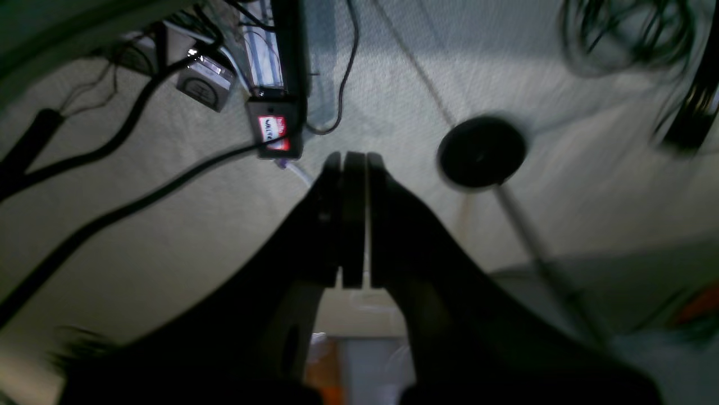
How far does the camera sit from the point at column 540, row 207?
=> 43.9 cm.
